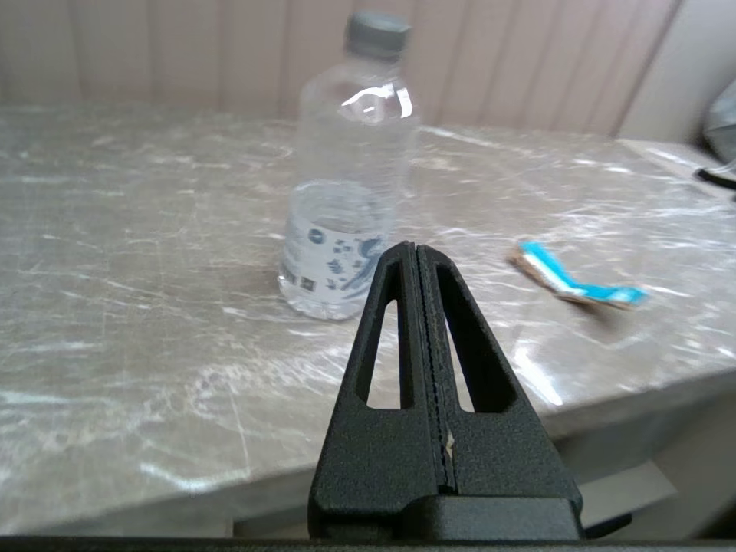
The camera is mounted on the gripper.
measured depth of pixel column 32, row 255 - 351 mm
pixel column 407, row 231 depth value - 480 mm
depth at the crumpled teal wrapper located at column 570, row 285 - 431 mm
